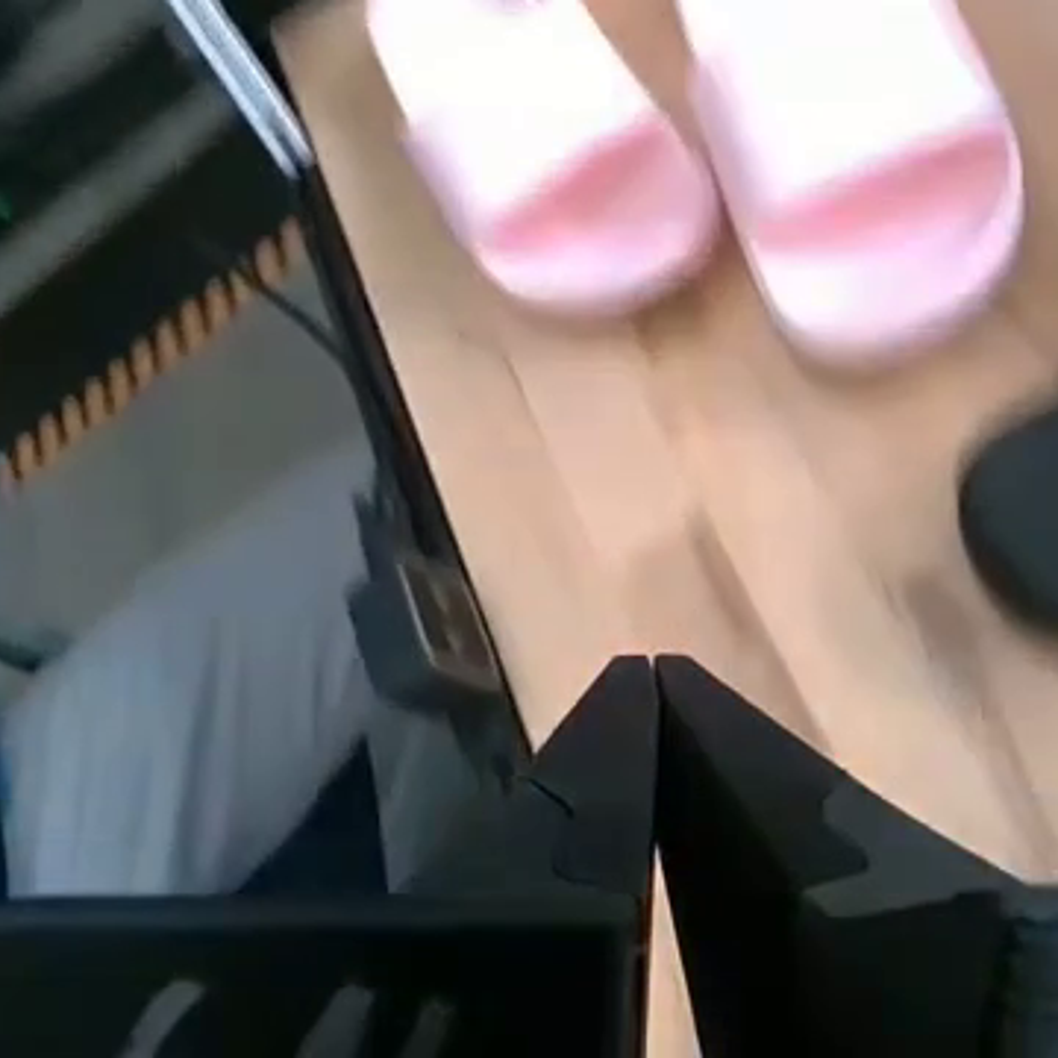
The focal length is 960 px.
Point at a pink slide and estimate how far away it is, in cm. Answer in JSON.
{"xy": [562, 171], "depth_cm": 37.8}
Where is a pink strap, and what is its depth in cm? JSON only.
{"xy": [836, 98], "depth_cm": 32.0}
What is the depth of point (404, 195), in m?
0.479
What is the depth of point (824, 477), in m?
0.335
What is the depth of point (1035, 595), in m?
0.264
